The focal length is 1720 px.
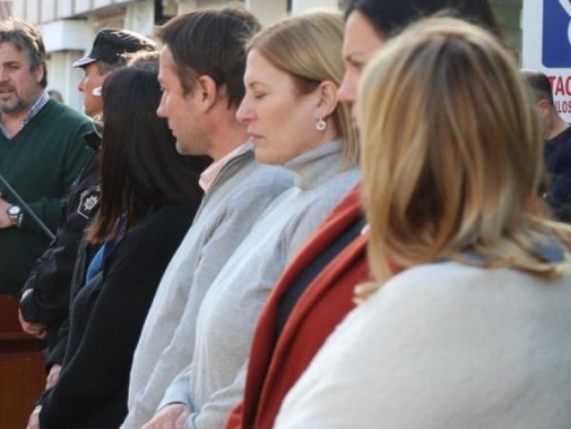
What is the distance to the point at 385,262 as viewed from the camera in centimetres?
265

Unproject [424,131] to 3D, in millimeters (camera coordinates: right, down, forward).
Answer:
(211, -126, 2632)

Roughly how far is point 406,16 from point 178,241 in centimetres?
137

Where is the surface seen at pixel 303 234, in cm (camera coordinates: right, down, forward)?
(4, 4, 360)

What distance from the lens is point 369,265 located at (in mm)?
2781

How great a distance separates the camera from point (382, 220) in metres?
2.65

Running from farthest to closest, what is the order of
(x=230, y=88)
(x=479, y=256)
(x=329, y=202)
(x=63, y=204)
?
(x=63, y=204), (x=230, y=88), (x=329, y=202), (x=479, y=256)

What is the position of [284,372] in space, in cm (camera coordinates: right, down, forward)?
(0, 28, 301)

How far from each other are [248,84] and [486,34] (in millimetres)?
1034

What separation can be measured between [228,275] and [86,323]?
0.97m

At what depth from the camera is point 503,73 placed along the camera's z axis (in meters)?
2.71

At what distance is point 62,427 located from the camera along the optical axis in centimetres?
459

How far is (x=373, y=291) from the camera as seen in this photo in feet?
8.69

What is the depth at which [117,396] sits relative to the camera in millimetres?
4573

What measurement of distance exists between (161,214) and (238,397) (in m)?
0.99

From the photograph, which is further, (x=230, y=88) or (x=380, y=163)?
(x=230, y=88)

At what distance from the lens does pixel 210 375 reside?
372 cm

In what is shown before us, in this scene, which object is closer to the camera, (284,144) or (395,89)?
(395,89)

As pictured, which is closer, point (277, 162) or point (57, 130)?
point (277, 162)

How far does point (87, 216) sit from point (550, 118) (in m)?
3.82

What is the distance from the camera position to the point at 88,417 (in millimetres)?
4596

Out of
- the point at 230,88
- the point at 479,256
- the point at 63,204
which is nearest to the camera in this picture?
the point at 479,256

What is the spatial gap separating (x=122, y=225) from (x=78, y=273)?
0.40 metres
